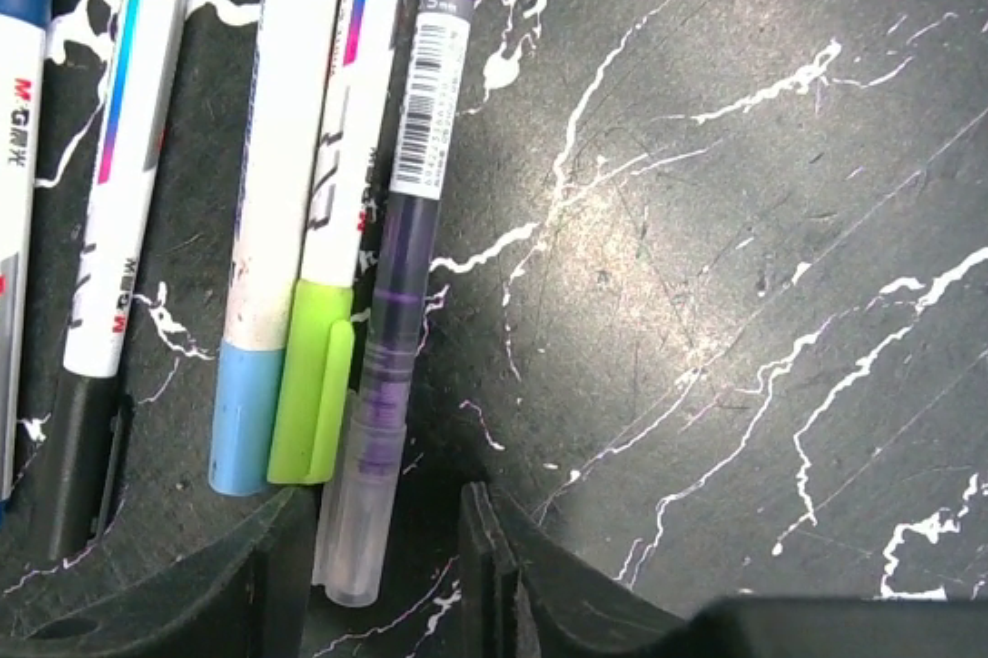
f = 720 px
What is the fingertip distance to the purple pen in centimeters?
=> about 0.9 cm
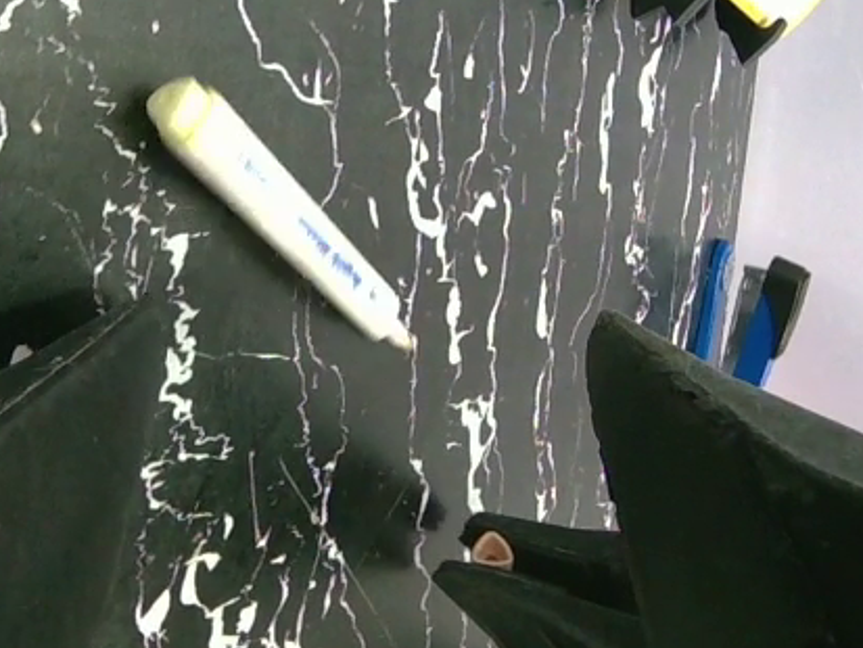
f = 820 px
What is the fingertip distance to the white-barrelled pen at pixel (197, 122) in centimeters?
=> about 4.8 cm
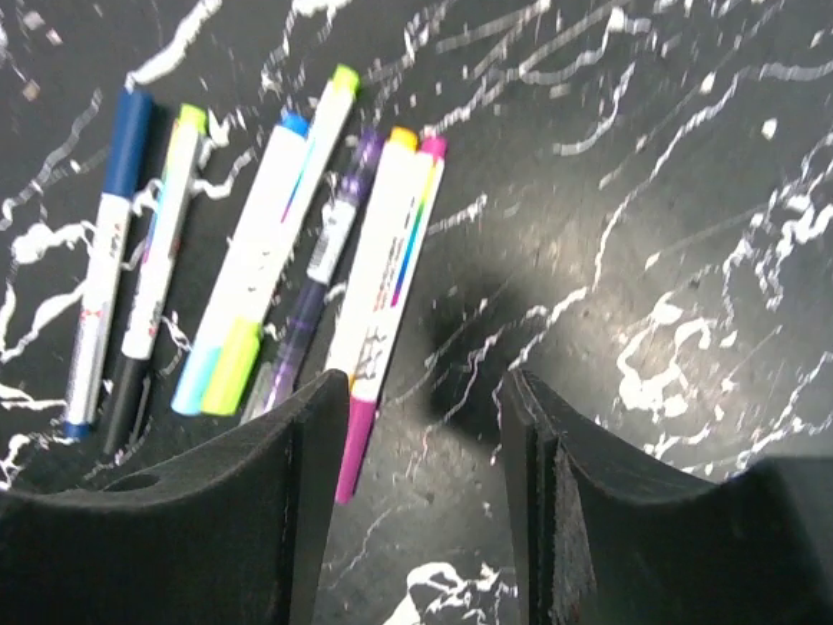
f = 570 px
What is the fingertip distance to the pink cap at pixel (362, 414) in centimeters?
=> about 7.0 cm
